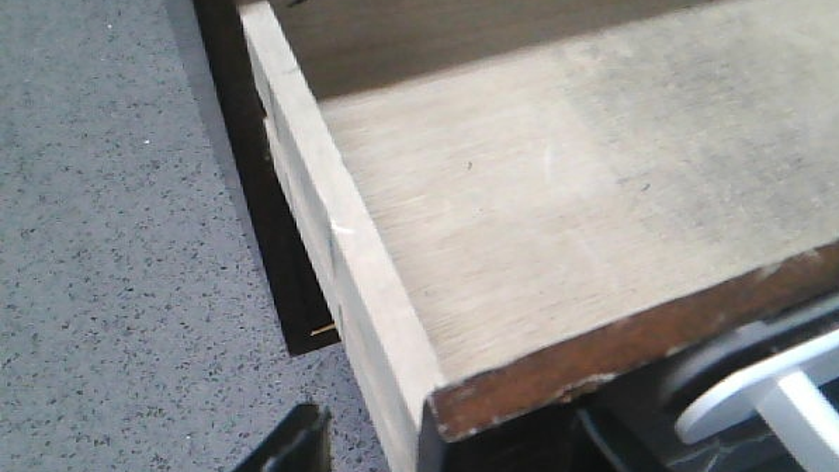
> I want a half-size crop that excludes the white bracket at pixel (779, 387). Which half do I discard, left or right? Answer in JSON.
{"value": "right"}
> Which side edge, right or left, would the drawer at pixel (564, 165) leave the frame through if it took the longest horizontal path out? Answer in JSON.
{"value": "left"}
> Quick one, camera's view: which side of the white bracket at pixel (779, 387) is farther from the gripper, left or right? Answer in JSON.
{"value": "right"}
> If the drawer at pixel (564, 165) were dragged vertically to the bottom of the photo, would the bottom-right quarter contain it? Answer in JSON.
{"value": "yes"}
